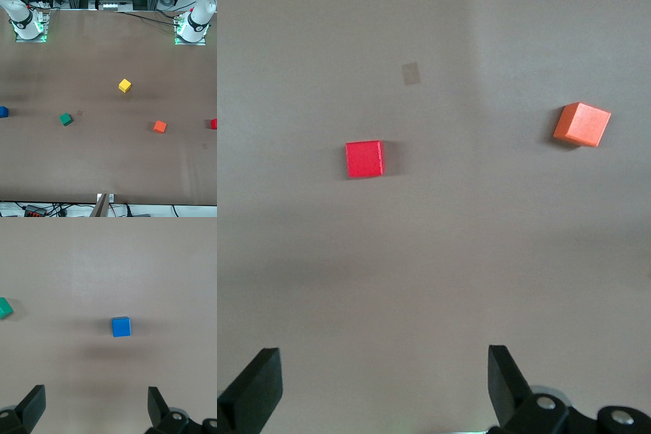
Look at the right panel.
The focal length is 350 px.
(1) move needed by the fingertips to reach the red block at <364, 159>, gripper frame
In cm, please. Tell me briefly.
Solution: It's 5.3 centimeters to the left, 11.9 centimeters up and 34.4 centimeters forward.
